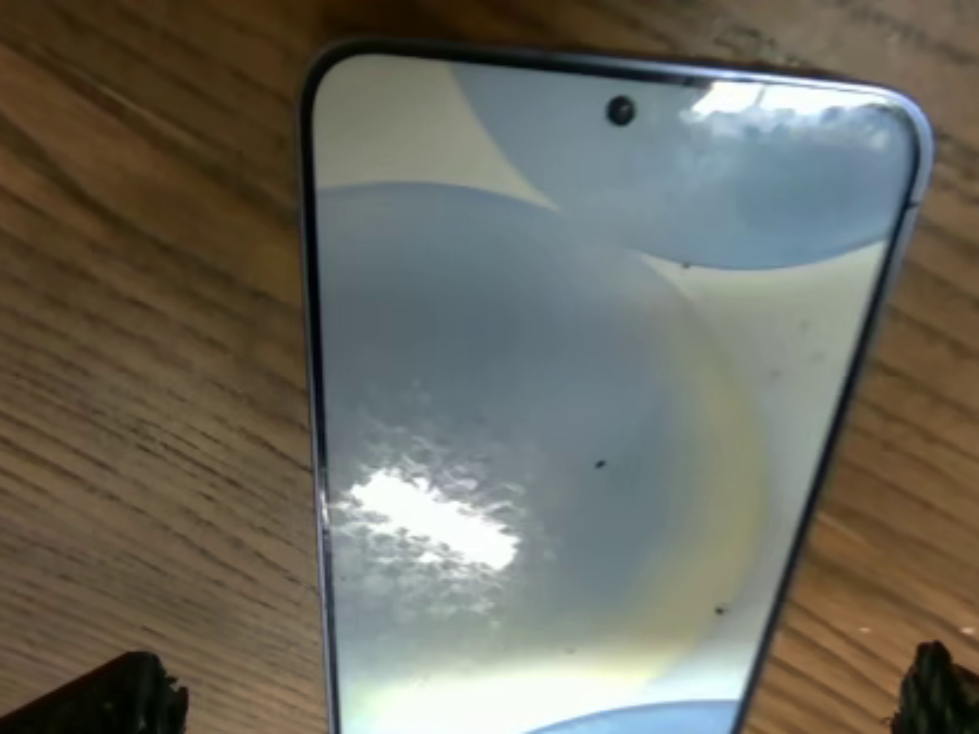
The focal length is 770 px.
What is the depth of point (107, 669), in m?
0.08
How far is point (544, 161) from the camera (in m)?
0.09
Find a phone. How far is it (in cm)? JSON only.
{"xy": [608, 227], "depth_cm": 9.6}
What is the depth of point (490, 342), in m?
0.10
